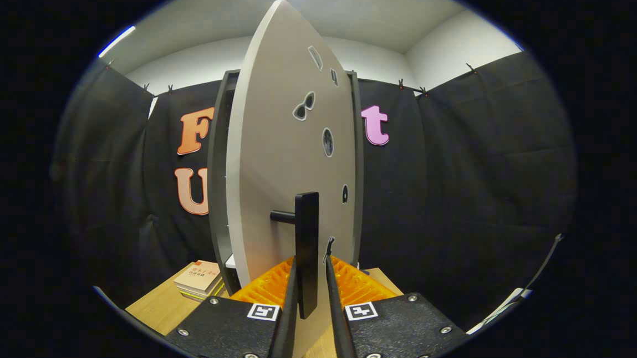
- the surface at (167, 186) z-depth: 81cm
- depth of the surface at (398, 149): 102cm
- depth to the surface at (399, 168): 101cm
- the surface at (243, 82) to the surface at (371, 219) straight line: 103cm
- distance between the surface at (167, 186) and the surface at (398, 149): 143cm
